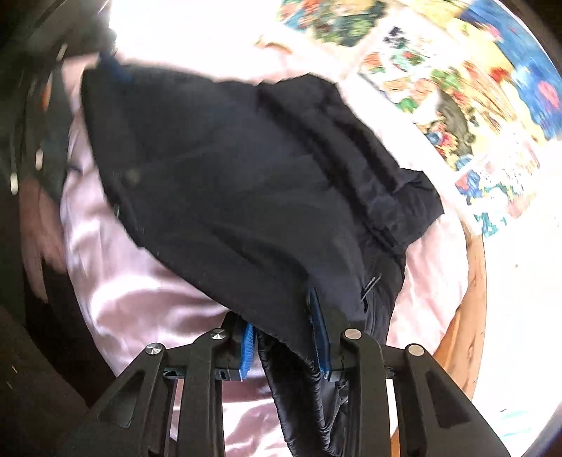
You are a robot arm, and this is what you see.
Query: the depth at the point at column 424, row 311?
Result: 35.2 cm
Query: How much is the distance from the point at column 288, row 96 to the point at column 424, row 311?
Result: 54.2 cm
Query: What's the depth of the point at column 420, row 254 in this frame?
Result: 40.8 cm
